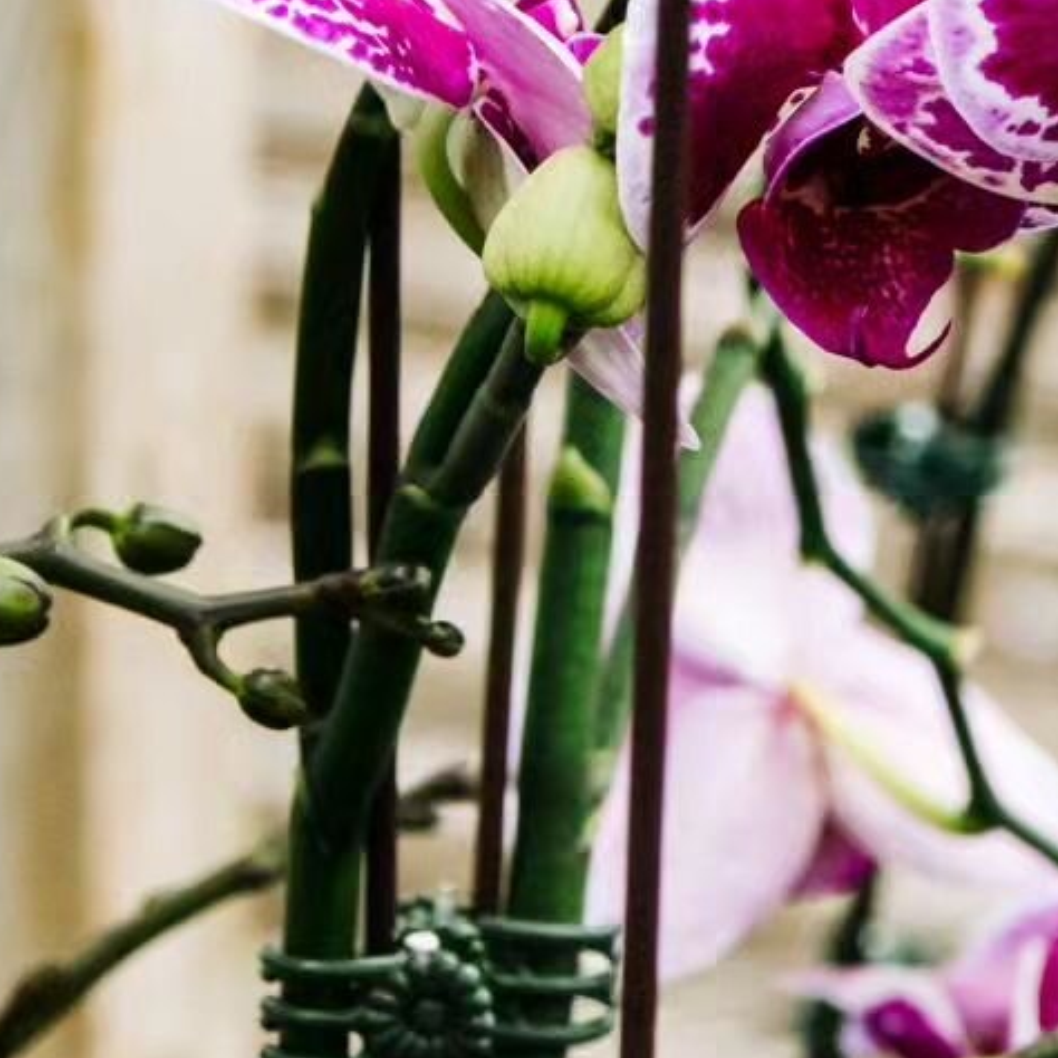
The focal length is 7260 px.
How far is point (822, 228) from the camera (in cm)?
81.4
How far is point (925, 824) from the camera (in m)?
0.99
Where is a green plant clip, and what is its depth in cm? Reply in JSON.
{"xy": [438, 994], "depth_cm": 85.6}
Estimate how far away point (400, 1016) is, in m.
0.85
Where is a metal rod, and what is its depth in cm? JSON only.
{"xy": [664, 579], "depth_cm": 82.0}
